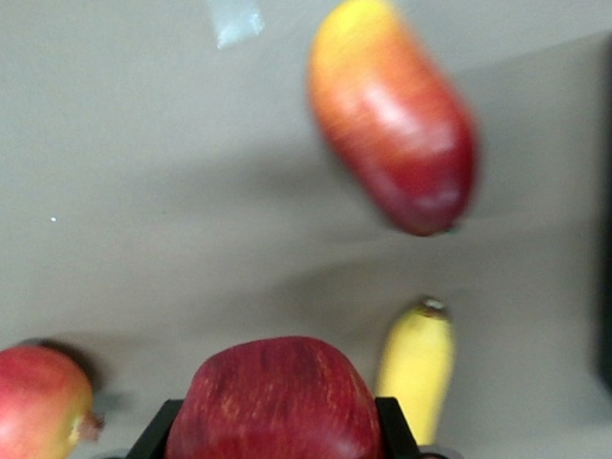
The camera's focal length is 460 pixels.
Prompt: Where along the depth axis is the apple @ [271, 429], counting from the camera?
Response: 11.5 cm

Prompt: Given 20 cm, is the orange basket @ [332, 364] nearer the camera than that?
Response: not in this picture

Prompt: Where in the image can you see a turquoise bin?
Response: not in view

